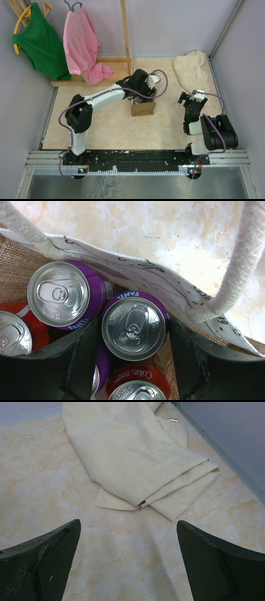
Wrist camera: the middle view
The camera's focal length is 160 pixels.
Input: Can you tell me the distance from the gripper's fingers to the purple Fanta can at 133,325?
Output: I'd put it at 0.8 in.
